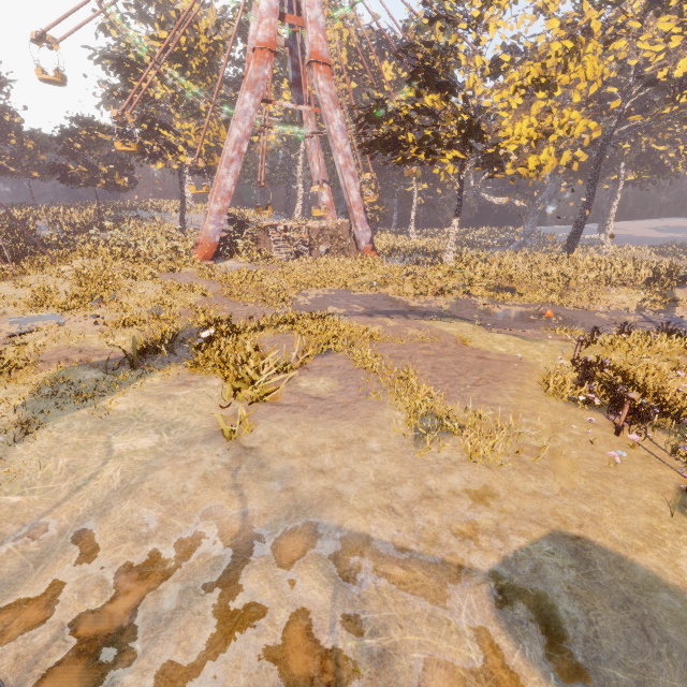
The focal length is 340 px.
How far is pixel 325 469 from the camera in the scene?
18.5 feet

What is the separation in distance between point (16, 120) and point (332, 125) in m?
43.3

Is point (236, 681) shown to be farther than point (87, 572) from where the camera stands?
No

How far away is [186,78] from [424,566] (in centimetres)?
4504

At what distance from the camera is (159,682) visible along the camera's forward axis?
3.03 metres

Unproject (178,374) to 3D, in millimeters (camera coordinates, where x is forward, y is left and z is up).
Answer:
(8211, 3939, -731)

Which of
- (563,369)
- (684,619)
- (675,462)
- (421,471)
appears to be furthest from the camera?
(563,369)

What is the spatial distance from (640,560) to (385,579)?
332 cm

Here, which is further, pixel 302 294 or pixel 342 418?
pixel 302 294

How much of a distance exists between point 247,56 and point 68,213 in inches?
1357

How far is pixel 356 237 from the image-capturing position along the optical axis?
107 feet

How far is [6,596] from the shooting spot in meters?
3.61

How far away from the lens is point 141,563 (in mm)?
4039

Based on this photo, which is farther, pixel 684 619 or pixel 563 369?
pixel 563 369

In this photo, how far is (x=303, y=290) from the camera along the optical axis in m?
21.5

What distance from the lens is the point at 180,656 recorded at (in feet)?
10.5

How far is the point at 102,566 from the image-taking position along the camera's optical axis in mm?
3979

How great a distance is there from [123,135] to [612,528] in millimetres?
44652

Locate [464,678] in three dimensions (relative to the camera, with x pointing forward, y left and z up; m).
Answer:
(3.15, -1.11, -3.07)

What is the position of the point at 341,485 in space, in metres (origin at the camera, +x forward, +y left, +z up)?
(5.29, 0.02, -2.19)

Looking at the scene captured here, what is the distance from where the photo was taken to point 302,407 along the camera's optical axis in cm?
727

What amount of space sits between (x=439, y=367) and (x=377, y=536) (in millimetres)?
6037

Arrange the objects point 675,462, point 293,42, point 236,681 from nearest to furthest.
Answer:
point 236,681 < point 675,462 < point 293,42
